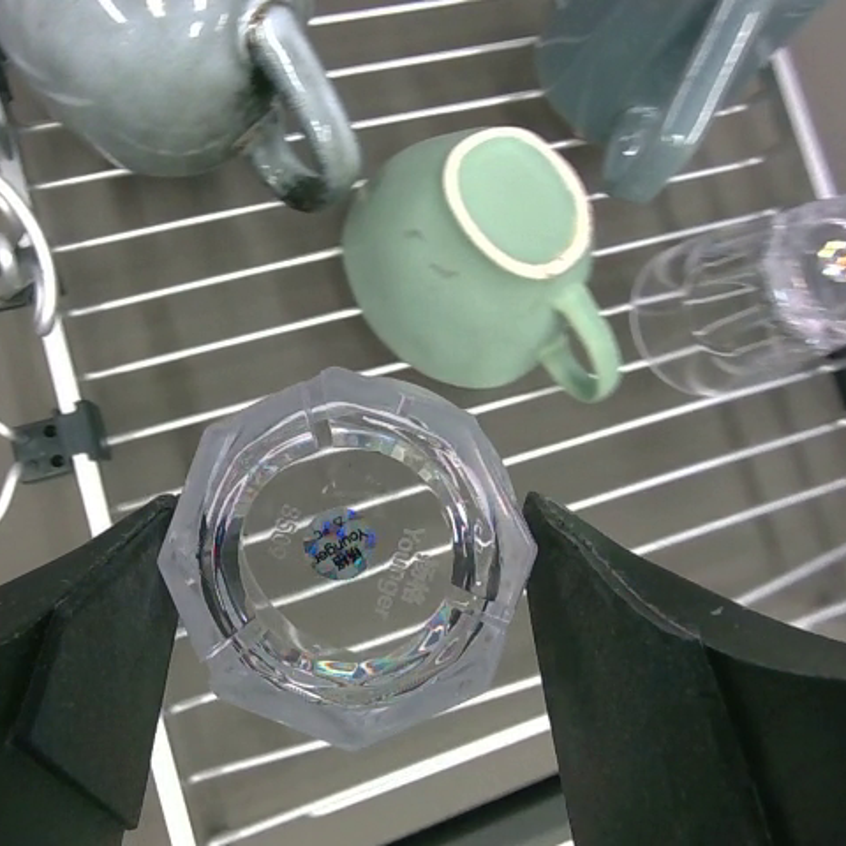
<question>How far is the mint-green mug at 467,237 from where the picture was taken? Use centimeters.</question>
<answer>It's roughly 20.3 cm from the lens.</answer>
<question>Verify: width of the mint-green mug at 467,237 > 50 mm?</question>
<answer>Yes</answer>
